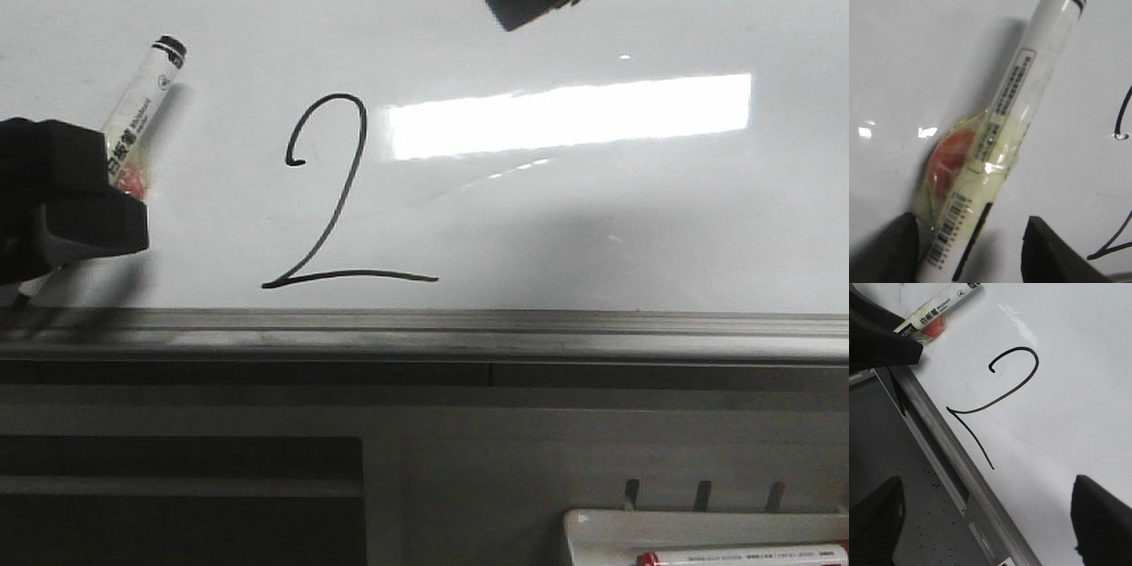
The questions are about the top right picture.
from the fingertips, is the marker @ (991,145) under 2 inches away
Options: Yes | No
Yes
